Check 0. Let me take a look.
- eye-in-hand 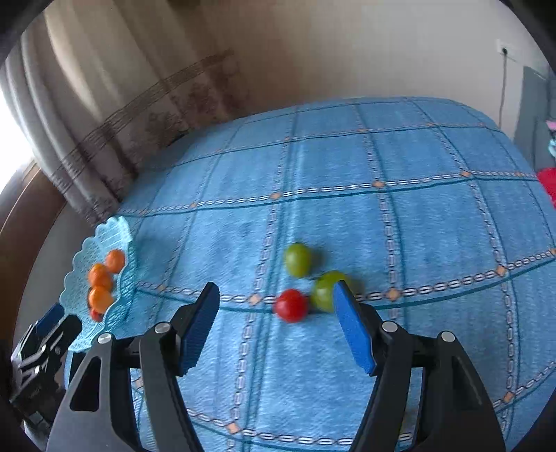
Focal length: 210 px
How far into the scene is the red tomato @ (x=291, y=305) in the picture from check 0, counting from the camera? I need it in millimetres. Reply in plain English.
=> The red tomato @ (x=291, y=305) in the picture from check 0 lies at roughly 159 mm from the camera.
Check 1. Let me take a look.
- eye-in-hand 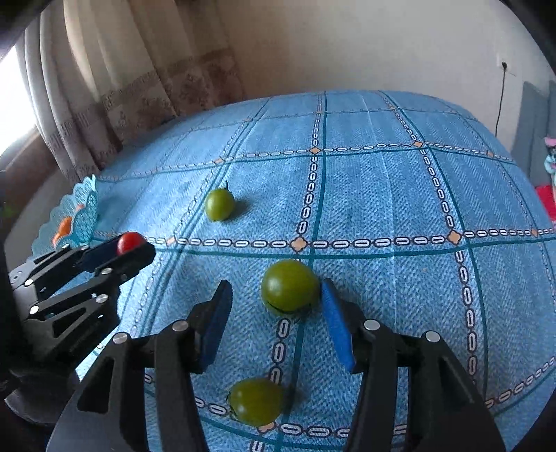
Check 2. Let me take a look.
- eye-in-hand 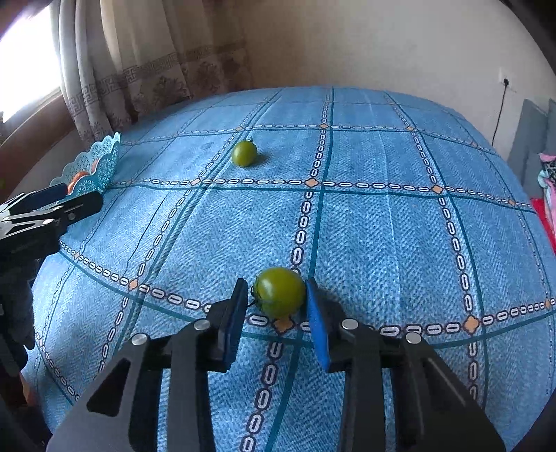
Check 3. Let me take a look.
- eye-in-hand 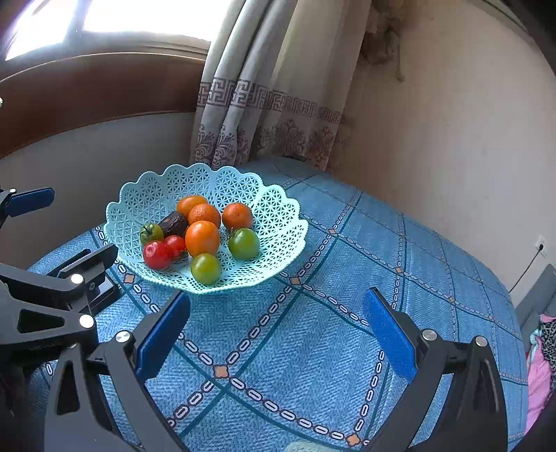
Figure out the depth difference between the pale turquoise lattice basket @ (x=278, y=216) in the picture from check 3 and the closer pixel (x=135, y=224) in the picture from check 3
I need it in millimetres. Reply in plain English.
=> The range offset of the pale turquoise lattice basket @ (x=278, y=216) in the picture from check 3 beyond pixel (x=135, y=224) in the picture from check 3 is 67 mm.
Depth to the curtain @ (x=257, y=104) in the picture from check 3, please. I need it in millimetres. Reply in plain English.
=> The camera's distance to the curtain @ (x=257, y=104) in the picture from check 3 comes out to 371 mm.
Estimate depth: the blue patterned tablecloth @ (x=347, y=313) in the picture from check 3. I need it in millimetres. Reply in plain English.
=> The camera sees the blue patterned tablecloth @ (x=347, y=313) in the picture from check 3 at a depth of 215 mm.
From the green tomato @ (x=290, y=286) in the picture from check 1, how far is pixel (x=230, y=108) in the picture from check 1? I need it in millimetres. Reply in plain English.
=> Between the green tomato @ (x=290, y=286) in the picture from check 1 and pixel (x=230, y=108) in the picture from check 1, the distance is 463 mm.
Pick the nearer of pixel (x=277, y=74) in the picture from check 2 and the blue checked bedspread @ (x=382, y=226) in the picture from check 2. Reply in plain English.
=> Between pixel (x=277, y=74) in the picture from check 2 and the blue checked bedspread @ (x=382, y=226) in the picture from check 2, the one more in the foreground is the blue checked bedspread @ (x=382, y=226) in the picture from check 2.
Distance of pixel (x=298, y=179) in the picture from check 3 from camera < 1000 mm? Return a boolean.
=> true
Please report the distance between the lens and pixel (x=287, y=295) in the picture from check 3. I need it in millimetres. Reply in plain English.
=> Seen from the camera, pixel (x=287, y=295) in the picture from check 3 lies at a depth of 216 mm.
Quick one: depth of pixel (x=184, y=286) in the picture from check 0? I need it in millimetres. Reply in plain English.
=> The image puts pixel (x=184, y=286) in the picture from check 0 at a depth of 221 mm.
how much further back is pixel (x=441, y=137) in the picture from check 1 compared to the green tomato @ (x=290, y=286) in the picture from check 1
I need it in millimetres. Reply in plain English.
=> Taking the green tomato @ (x=290, y=286) in the picture from check 1 as the reference, pixel (x=441, y=137) in the picture from check 1 is farther away by 91 mm.
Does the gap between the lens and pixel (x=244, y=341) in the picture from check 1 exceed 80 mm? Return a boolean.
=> true
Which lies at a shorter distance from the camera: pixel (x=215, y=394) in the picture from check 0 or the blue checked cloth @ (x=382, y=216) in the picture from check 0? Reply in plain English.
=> Comparing how far pixel (x=215, y=394) in the picture from check 0 and the blue checked cloth @ (x=382, y=216) in the picture from check 0 are from the camera, the nearer is pixel (x=215, y=394) in the picture from check 0.
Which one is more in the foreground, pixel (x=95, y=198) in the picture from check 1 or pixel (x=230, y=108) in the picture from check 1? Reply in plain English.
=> Of pixel (x=95, y=198) in the picture from check 1 and pixel (x=230, y=108) in the picture from check 1, the shallower in depth is pixel (x=95, y=198) in the picture from check 1.
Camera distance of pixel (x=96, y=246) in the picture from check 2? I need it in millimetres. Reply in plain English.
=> The camera's distance to pixel (x=96, y=246) in the picture from check 2 comes out to 178 mm.
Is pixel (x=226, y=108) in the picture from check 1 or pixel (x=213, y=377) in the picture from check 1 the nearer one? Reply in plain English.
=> Checking pixel (x=226, y=108) in the picture from check 1 against pixel (x=213, y=377) in the picture from check 1, the one with less depth is pixel (x=213, y=377) in the picture from check 1.
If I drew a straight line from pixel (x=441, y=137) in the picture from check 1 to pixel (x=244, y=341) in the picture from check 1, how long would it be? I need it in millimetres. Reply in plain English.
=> Between pixel (x=441, y=137) in the picture from check 1 and pixel (x=244, y=341) in the picture from check 1, the distance is 314 mm.
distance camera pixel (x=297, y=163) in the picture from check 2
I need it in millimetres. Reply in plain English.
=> From the lens, pixel (x=297, y=163) in the picture from check 2 is about 217 mm away.
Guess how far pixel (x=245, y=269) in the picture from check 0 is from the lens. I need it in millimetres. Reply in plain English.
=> Along the camera's viewing axis, pixel (x=245, y=269) in the picture from check 0 is 217 mm out.
